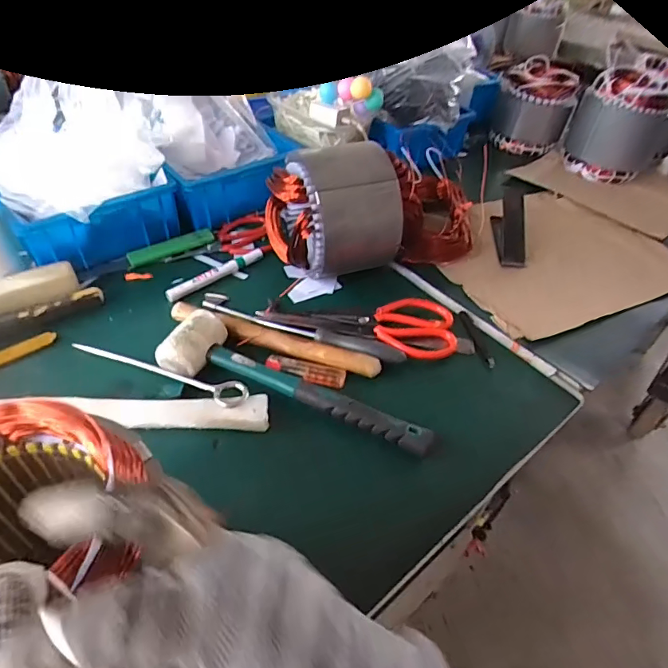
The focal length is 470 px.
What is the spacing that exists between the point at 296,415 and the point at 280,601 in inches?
11.28

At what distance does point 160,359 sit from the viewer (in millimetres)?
476

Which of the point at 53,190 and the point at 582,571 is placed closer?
the point at 53,190

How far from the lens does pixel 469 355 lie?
21.13 inches

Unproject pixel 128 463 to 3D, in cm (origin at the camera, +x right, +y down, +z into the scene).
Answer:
(-10.8, 6.8, 24.6)

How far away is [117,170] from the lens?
1.943 feet

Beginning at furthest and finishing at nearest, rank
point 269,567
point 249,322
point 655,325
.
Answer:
point 655,325
point 249,322
point 269,567

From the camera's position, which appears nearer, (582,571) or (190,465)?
(190,465)

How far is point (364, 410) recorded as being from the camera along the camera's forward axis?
452mm

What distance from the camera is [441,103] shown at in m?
0.770

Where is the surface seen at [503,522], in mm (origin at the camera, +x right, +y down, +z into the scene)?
(399, 444, 1103)

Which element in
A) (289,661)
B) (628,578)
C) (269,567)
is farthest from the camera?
(628,578)

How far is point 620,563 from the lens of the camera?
1.065 meters

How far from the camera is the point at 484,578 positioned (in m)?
1.056

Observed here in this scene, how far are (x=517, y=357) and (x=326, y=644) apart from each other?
0.438m

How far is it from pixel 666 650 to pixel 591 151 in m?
1.058

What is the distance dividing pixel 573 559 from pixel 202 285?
1.071m

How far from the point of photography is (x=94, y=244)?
0.598 m

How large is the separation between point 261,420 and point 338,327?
15.5 cm

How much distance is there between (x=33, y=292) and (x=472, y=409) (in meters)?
0.519

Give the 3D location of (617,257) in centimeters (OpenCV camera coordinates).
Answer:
(46.8, -12.7, 77.3)

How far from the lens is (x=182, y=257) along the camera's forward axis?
647mm

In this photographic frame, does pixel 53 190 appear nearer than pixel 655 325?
Yes
